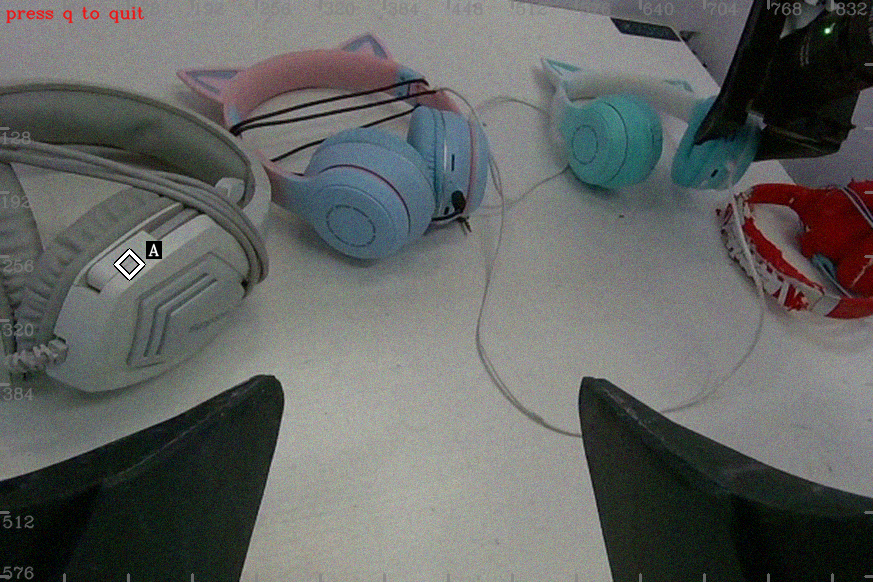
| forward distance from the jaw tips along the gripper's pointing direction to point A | 3.3 in. |
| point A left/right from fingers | 5.0 in to the left. |
